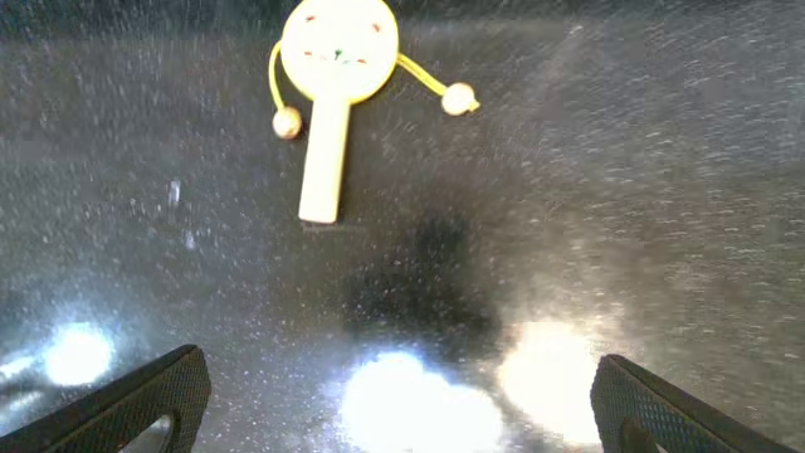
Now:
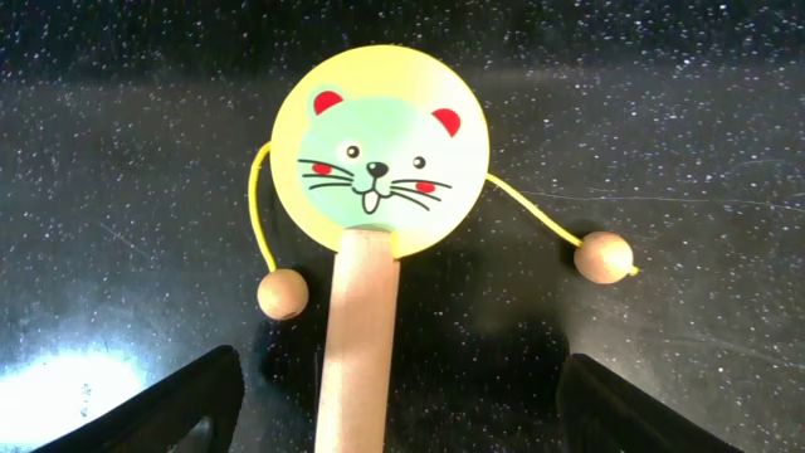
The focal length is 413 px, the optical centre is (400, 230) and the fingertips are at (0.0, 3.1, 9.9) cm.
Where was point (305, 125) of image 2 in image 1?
[300, 29]
